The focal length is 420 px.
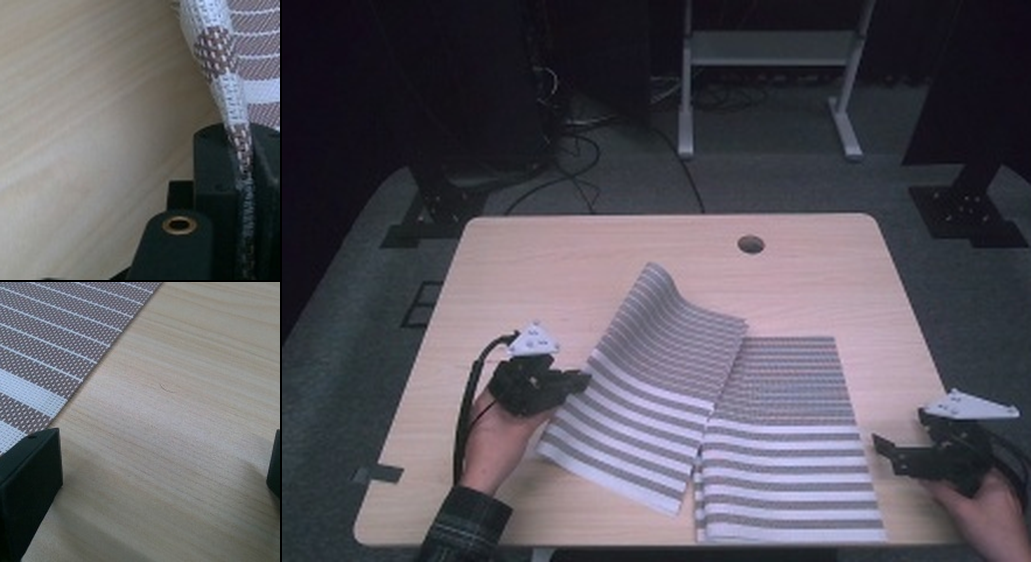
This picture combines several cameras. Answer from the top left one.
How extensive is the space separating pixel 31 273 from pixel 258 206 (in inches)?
4.03

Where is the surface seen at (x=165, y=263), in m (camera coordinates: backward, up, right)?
(-0.064, -0.019, 0.004)

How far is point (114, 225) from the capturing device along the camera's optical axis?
0.553ft

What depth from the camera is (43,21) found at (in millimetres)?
222

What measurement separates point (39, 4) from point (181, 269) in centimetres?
19.8

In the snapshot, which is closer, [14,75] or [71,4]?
[14,75]

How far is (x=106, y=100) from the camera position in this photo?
0.198 meters

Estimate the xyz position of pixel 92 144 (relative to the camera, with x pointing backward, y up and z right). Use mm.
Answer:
(-186, -2, -20)

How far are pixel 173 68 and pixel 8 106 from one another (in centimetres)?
7.8

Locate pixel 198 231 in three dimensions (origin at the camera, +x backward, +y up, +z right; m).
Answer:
(-0.071, -0.016, 0.010)

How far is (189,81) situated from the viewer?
202 millimetres

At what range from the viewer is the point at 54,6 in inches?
8.95

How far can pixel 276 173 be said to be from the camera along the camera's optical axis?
3.25 inches

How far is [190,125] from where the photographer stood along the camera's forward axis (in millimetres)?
190

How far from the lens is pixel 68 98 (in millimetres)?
198

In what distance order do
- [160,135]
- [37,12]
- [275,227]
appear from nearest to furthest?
[275,227], [160,135], [37,12]

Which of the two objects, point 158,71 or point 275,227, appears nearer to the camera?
point 275,227

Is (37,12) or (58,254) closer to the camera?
(58,254)

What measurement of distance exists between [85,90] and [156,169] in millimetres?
52

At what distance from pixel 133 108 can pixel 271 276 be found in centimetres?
12.6

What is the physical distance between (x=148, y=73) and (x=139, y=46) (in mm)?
18

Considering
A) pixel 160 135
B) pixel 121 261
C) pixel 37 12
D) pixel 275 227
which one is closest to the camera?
pixel 275 227

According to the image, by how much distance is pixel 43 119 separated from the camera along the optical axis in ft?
0.633
